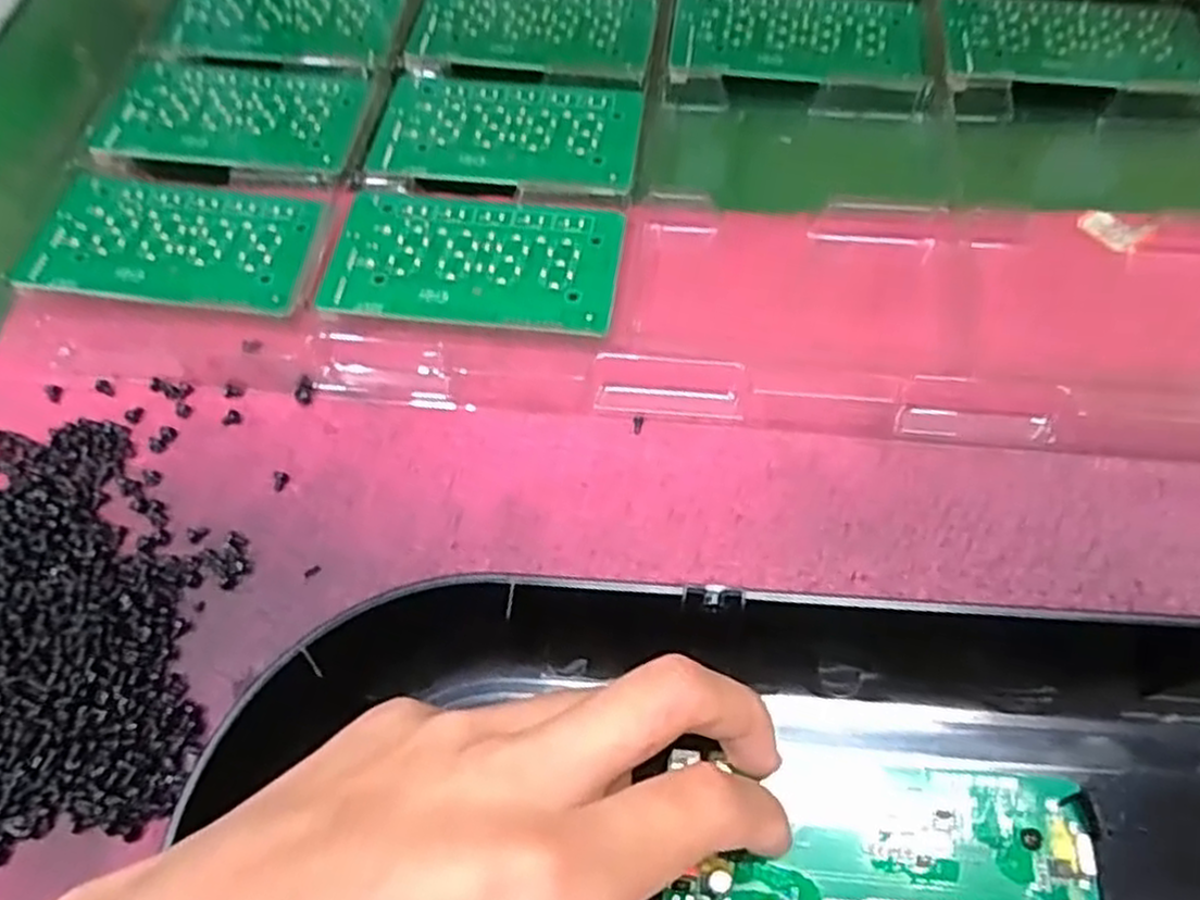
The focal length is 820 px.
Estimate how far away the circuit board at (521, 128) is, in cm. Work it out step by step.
Opposite edges: (378, 126), (638, 145)
Physical span ≈ 10.7 cm
Span in the image = √((638 - 378)² + (145 - 126)²) = 261 px
Depth = focal length × physical span / span in the image = 820 × 10.7 / 261 = 33.6 cm
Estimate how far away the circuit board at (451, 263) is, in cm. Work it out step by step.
Opposite edges: (332, 251), (617, 274)
Physical span ≈ 10.6 cm
Span in the image = √((617 - 332)² + (274 - 251)²) = 286 px
Depth = focal length × physical span / span in the image = 820 × 10.6 / 286 = 30.4 cm
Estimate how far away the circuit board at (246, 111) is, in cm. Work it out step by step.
Opposite edges: (108, 107), (358, 128)
Physical span ≈ 10.7 cm
Span in the image = √((358 - 108)² + (128 - 107)²) = 251 px
Depth = focal length × physical span / span in the image = 820 × 10.7 / 251 = 35.0 cm
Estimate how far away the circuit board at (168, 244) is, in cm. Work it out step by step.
Opposite edges: (41, 228), (307, 260)
Physical span ≈ 10.2 cm
Span in the image = √((307 - 41)² + (260 - 228)²) = 268 px
Depth = focal length × physical span / span in the image = 820 × 10.2 / 268 = 31.2 cm
